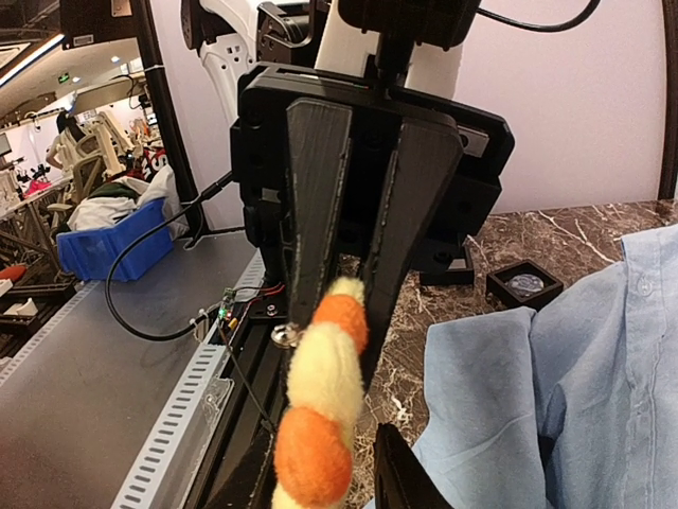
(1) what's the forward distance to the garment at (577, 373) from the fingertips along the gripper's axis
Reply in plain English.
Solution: The forward offset of the garment at (577, 373) from the gripper's fingertips along the gripper's axis is 6.2 cm.
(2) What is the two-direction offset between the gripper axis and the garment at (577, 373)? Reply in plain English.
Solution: The in-plane displacement from the gripper axis to the garment at (577, 373) amounts to 14.4 cm to the right and 4.8 cm down.
